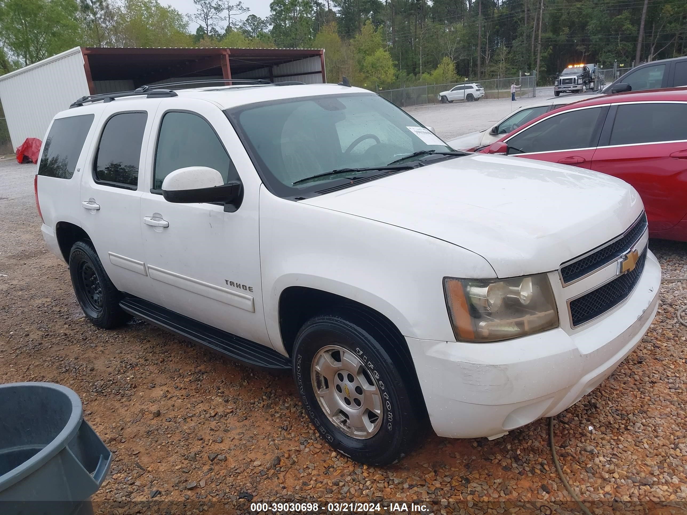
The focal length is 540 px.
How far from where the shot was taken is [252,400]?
3568mm

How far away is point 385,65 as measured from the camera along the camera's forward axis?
171 feet

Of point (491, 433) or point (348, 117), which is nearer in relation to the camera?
point (491, 433)

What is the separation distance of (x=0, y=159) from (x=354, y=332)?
31.1 metres

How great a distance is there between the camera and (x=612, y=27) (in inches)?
2441

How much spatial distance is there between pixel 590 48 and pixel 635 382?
241ft

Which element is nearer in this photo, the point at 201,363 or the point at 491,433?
the point at 491,433

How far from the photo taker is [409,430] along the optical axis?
2.51 metres

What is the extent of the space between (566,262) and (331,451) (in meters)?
1.61

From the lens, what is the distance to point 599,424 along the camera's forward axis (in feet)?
9.73

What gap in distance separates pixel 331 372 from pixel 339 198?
0.91m

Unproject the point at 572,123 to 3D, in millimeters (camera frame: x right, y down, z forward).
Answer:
(2502, -1460, 5887)

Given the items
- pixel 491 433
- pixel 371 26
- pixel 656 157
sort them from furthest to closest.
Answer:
pixel 371 26
pixel 656 157
pixel 491 433

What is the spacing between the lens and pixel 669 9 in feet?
188

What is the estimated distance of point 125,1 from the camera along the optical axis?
159 feet

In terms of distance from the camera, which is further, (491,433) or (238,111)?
(238,111)

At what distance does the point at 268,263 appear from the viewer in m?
2.89

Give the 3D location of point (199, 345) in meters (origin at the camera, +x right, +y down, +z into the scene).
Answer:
(-0.97, 0.59, 3.62)

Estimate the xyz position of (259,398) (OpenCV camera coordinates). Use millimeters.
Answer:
(-562, 940, 3590)

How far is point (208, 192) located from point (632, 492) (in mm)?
2533

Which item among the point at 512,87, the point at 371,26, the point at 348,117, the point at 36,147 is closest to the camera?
the point at 348,117

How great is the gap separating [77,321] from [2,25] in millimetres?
44105

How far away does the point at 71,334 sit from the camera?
16.2ft
